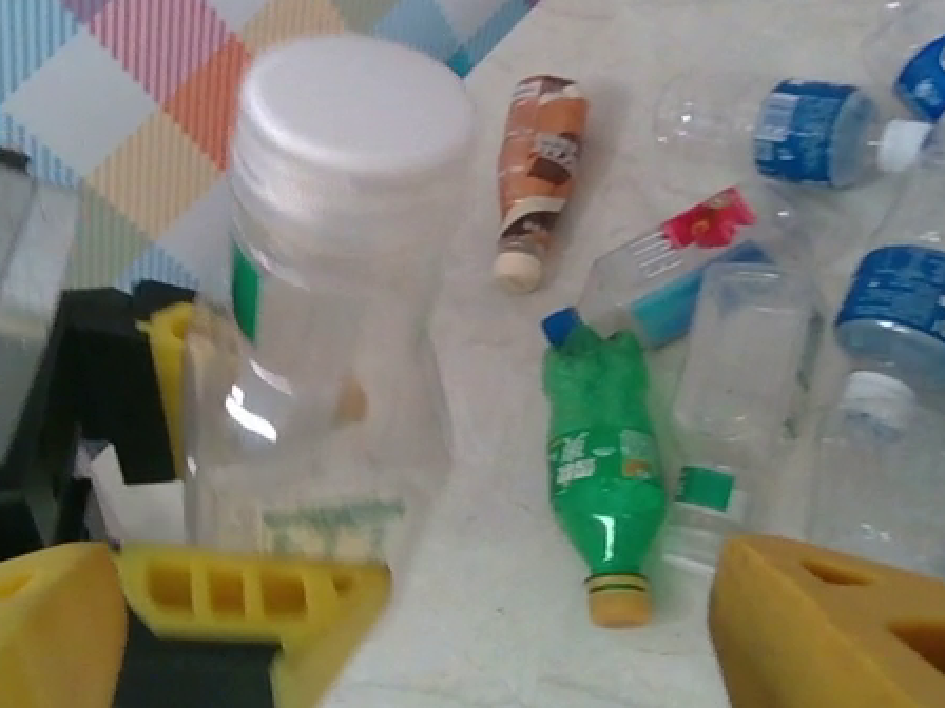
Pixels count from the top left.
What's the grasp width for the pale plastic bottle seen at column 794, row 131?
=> 0.060 m
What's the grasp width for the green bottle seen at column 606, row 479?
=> 0.058 m
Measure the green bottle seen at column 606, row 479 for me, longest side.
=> 0.160 m
